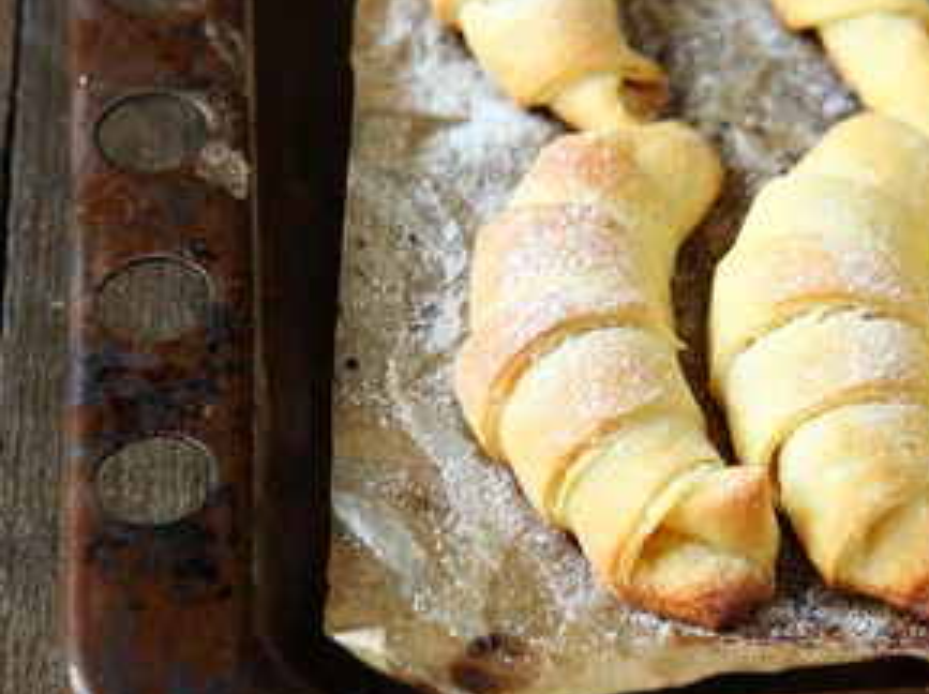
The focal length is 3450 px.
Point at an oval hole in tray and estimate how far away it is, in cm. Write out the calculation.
Position in the image: (155, 480)
Edge pixels: (94, 493), (213, 467)
Apparent size = sqrt((213 - 94)^2 + (493 - 467)^2) = 122 px
Physical size: about 2.2 cm
Distance from the camera = focal length * physical size / apparent size = 3450 * 2.2 / 122 = 62.2 cm
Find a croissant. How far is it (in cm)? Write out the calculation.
Position in the image: (612, 374)
Edge pixels: (554, 142), (676, 618)
Apparent size = sqrt((676 - 554)^2 + (618 - 142)^2) = 491 px
Physical size: about 8.8 cm
Distance from the camera = focal length * physical size / apparent size = 3450 * 8.8 / 491 = 61.8 cm
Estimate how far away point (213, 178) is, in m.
0.649
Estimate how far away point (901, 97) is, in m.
0.685
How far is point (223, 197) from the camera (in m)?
0.646
